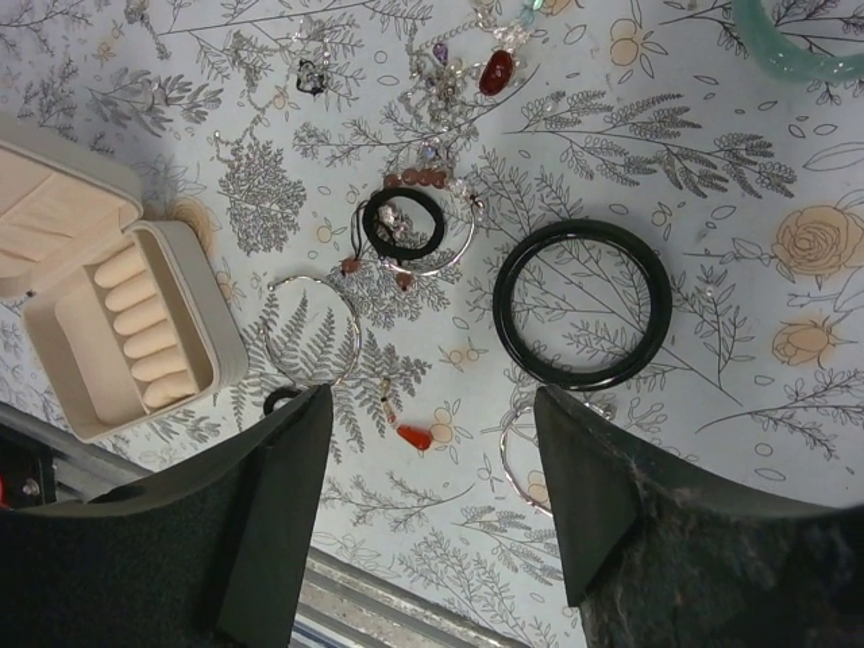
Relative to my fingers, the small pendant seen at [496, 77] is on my right.
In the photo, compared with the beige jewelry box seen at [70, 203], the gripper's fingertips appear lower.
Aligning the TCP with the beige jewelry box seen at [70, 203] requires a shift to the left.
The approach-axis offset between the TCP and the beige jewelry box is 15.5 cm.
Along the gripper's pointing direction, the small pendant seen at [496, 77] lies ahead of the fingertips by 14.6 cm.
